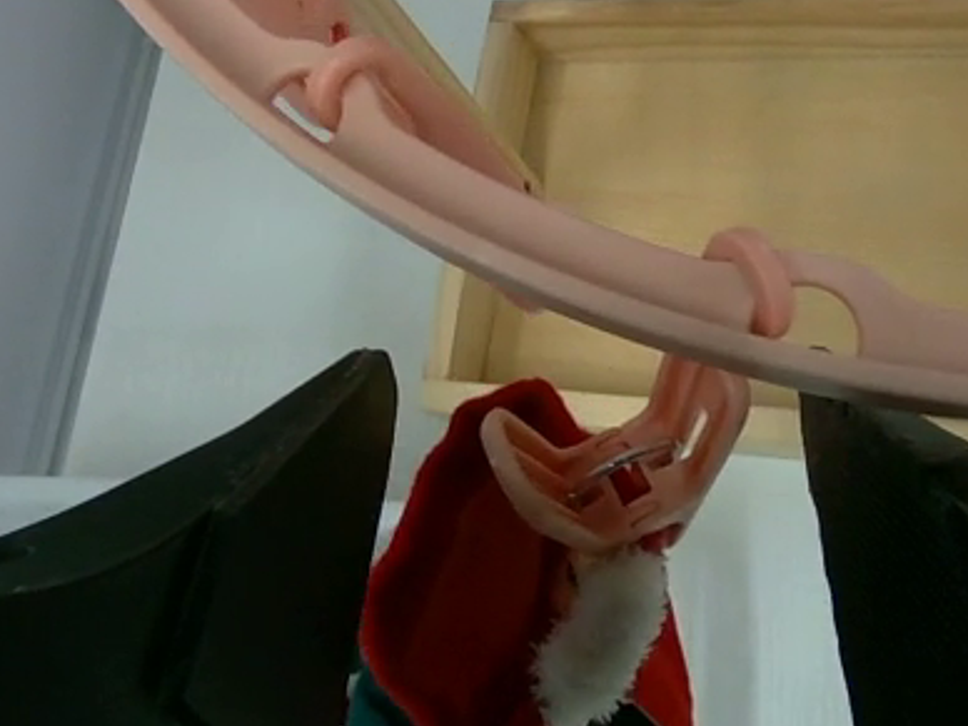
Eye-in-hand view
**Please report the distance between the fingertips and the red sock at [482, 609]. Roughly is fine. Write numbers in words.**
Five centimetres

